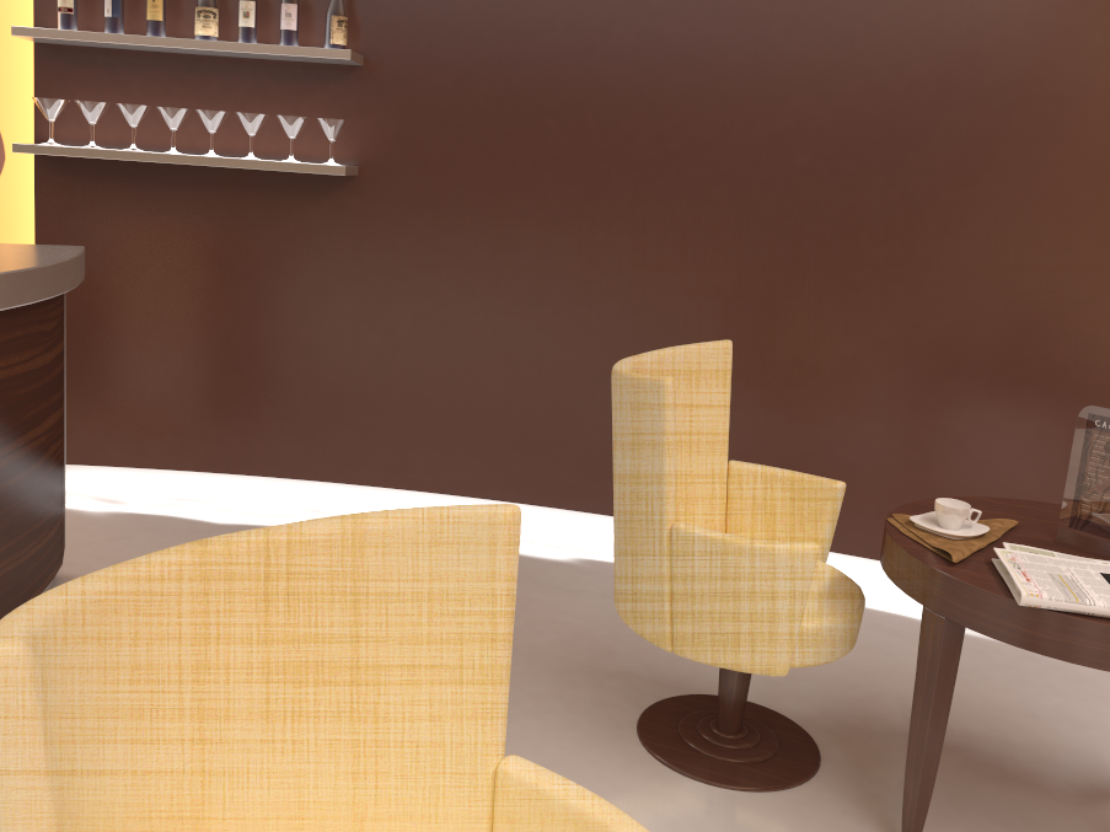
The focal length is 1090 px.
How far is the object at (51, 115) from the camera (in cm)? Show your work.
Edges: (50, 99), (50, 145)
Actual size ≈ 17.8 cm
Apparent size = 145 − 99 = 46 px
Distance = focal length × actual size ÷ apparent size = 1090 × 17.8 ÷ 46 = 421.8 cm
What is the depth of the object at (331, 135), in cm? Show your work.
Edges: (331, 118), (328, 164)
Actual size ≈ 18.0 cm
Apparent size = √((331 − 328)² + (164 − 118)²) = 46 px
Distance = focal length × actual size ÷ apparent size = 1090 × 18.0 ÷ 46 = 426.5 cm
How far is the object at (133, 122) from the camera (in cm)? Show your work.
Edges: (133, 105), (131, 150)
Actual size ≈ 17.5 cm
Apparent size = √((133 − 131)² + (150 − 105)²) = 45 px
Distance = focal length × actual size ÷ apparent size = 1090 × 17.5 ÷ 45 = 423.9 cm
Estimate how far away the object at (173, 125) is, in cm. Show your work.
Edges: (172, 108), (170, 153)
Actual size ≈ 17.6 cm
Apparent size = √((172 − 170)² + (153 − 108)²) = 45 px
Distance = focal length × actual size ÷ apparent size = 1090 × 17.6 ÷ 45 = 426.3 cm
